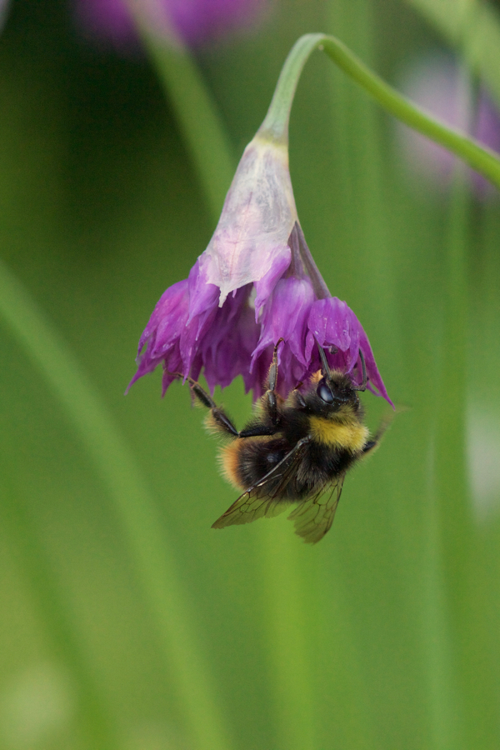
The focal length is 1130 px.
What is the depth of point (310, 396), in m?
0.09
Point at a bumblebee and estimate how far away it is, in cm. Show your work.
Position in the image: (292, 449)
Endpoints: (222, 527), (362, 356)
Apparent size = sqrt((362 - 222)**2 + (527 - 356)**2) = 221 px
True size ~ 1.8 cm
Depth = focal length * true size / apparent size = 1130 * 1.8 / 221 = 9.2 cm
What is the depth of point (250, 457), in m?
0.09
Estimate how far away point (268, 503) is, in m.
0.09
